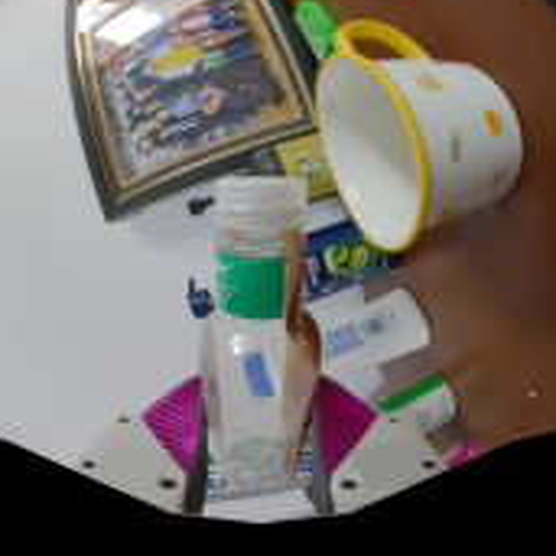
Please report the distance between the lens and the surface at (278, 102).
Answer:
307 millimetres
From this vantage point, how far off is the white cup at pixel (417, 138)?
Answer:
79 millimetres
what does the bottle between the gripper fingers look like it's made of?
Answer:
it looks like it's made of clear plastic.
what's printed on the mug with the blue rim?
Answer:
the mug's rim is actually yellow, not blue, and it has little leaf and flower-like designs on it.
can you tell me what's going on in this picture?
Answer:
a gripper with purple fingers is holding a clear bottle with a green label, with a mug, a framed group photo and some packages and tubes around it on a brown surface by a white wall.
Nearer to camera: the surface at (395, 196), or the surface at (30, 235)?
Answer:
the surface at (395, 196)
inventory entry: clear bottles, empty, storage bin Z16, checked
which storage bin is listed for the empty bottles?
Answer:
they're listed in storage bin Z16.
